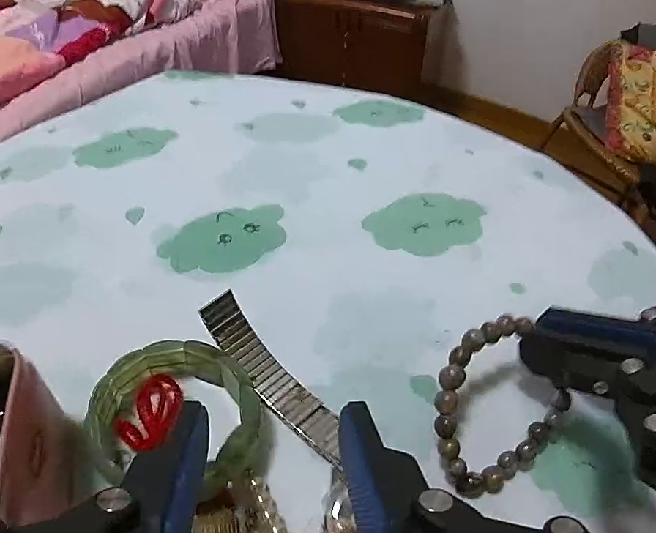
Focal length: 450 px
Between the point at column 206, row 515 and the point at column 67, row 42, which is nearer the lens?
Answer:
the point at column 206, row 515
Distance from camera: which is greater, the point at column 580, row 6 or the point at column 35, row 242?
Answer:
the point at column 580, row 6
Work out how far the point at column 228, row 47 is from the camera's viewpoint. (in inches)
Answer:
approximately 47.3 in
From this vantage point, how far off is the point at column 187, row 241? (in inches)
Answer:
approximately 8.5 in
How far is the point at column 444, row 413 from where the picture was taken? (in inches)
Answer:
approximately 6.0 in
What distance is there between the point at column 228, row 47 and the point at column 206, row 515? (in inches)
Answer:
approximately 52.0 in
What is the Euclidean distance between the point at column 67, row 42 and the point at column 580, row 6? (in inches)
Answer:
approximately 65.2 in
